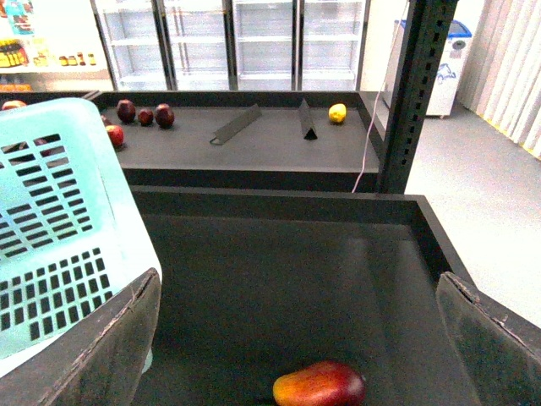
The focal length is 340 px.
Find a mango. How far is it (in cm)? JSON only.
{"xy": [319, 385], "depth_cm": 43.6}
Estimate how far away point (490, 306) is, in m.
0.08
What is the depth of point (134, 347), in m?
0.08
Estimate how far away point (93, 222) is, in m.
0.44
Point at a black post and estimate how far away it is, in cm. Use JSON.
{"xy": [414, 93], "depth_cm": 65.1}
